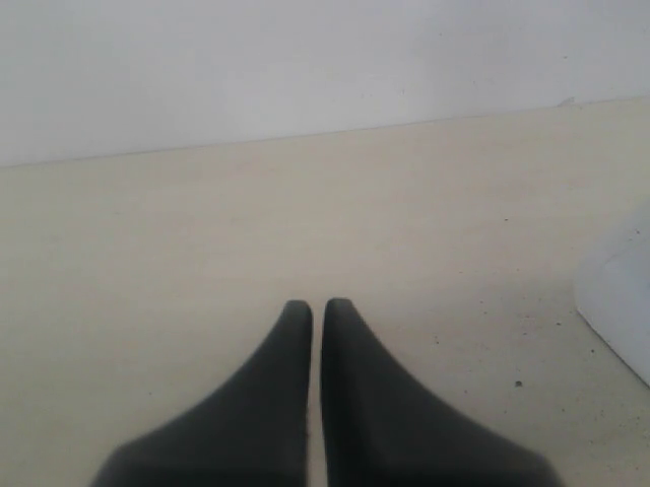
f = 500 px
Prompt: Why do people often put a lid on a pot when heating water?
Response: A lid keeps heat and steam in, so the water boils sooner.

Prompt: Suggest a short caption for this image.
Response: Dark gripper over a nearly empty pale surface

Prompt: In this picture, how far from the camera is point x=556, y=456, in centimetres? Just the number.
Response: 23.4

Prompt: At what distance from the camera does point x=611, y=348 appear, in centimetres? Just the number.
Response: 28.2

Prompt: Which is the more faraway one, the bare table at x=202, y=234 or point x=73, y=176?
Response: point x=73, y=176

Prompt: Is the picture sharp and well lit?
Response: It is lit evenly enough to see the scene, but it looks rather soft and hazy, with the nearest dark parts blurred.

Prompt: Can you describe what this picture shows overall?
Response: Two dark gripper fingers reach in from the bottom of the picture over a mostly empty, pale tan surface. A plain whitish wall or panel runs along the back, and part of a white object is visible at the right edge. A few small dark specks are scattered on the surface.

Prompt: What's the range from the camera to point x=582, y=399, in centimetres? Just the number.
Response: 26.2

